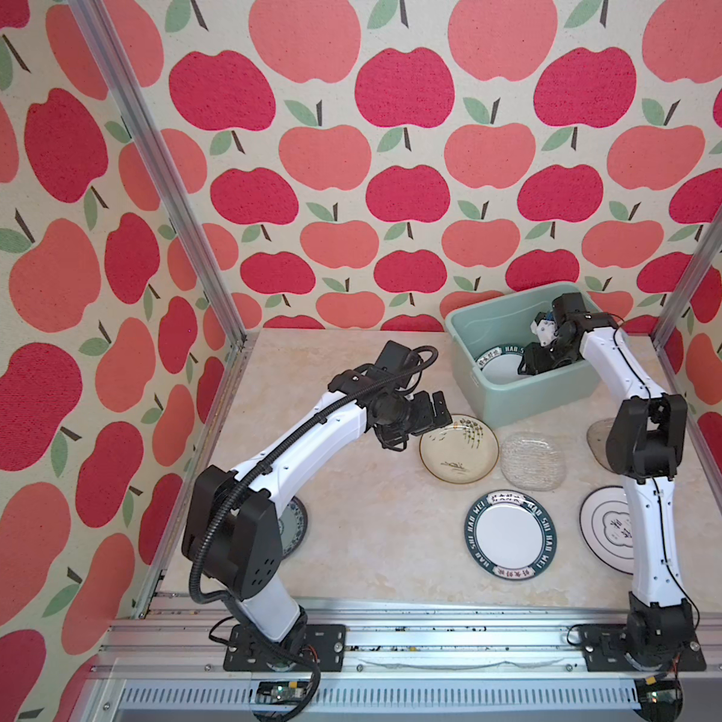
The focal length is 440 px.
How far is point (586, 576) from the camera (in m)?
0.834
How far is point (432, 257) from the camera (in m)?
1.095
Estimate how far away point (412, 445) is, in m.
1.010
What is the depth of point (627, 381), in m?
0.684
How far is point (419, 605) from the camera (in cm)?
81.5
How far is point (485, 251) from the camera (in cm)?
108.0
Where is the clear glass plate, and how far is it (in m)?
(534, 461), 0.988 m
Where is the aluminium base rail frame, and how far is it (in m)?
(398, 669), 0.736 m
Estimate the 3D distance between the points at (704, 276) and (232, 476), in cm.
113.6
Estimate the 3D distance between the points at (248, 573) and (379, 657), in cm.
42.4
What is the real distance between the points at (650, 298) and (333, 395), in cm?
96.8
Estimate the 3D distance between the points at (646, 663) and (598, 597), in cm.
12.4
